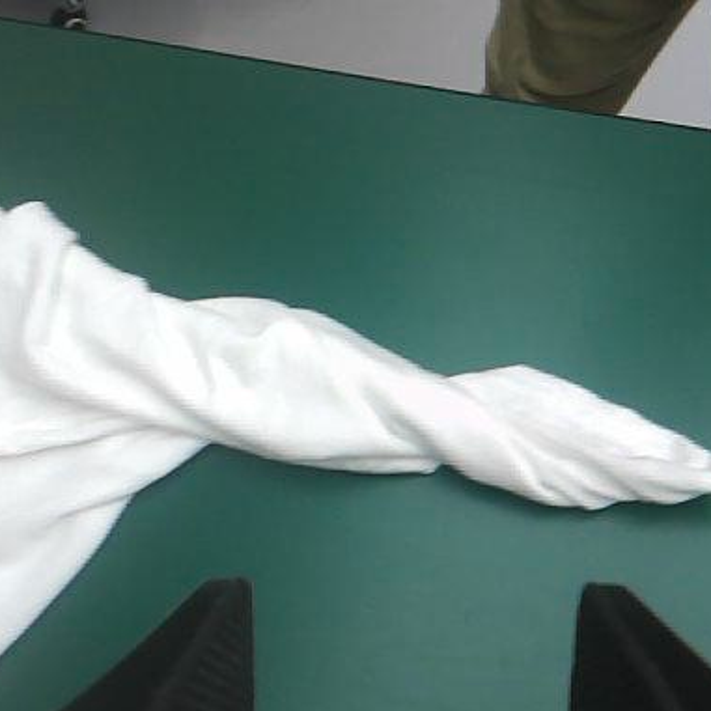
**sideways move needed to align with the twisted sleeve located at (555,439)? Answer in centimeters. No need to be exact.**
Right: 7 cm

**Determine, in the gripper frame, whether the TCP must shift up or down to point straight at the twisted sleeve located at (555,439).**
Down

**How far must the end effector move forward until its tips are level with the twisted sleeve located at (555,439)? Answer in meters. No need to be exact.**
Roughly 0.29 m

